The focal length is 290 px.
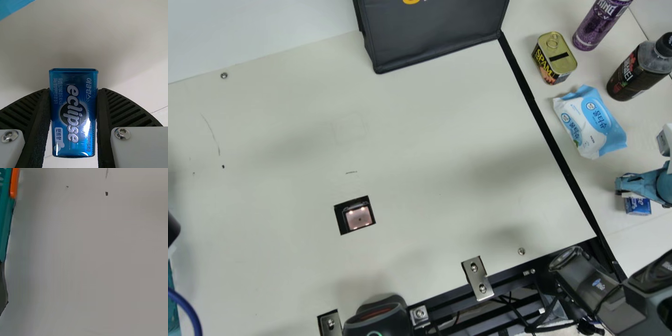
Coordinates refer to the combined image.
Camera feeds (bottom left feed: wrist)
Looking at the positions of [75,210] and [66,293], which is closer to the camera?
[66,293]

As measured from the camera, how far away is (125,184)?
0.43m

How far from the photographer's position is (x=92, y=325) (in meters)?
0.38

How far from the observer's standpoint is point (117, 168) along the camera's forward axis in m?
0.44

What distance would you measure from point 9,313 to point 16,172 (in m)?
0.18

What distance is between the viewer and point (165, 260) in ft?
1.31

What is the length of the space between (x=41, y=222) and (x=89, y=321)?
0.499 ft

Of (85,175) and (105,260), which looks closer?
(105,260)

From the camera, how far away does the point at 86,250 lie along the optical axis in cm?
40.8

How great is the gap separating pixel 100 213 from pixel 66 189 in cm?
6.3

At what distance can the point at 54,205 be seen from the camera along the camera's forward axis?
427 mm

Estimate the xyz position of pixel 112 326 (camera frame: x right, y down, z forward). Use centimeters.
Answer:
(3.8, 9.6, 38.1)

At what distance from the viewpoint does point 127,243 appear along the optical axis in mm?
409

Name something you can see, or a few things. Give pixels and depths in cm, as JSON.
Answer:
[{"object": "teal basket", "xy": [3, 223], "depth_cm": 36.1}]

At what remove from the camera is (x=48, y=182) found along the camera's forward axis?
43.6 centimetres

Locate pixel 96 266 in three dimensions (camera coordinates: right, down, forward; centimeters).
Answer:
(1.8, 2.0, 40.1)

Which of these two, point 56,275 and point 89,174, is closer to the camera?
point 56,275

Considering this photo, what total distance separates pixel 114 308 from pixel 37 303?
10.0 centimetres
